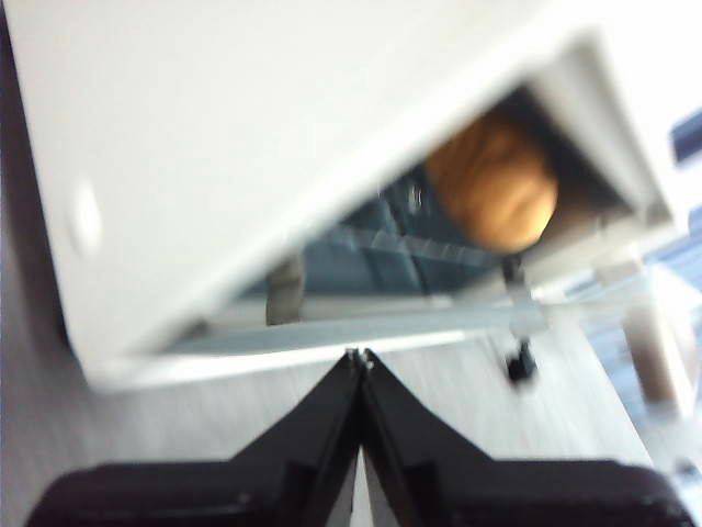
> Say which is more distant from the camera: the point at [248, 154] or the potato at [490, 186].
potato at [490, 186]
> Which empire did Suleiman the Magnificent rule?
The Ottoman Empire
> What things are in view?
A white box-like unit with an opening, a rounded orange-brown object inside it, and black gripper fingers.
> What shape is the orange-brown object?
Roughly round
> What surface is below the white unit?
It is a plain grey surface.
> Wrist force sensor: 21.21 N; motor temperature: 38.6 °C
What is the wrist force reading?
The wrist force sensor reads 21.21 N.
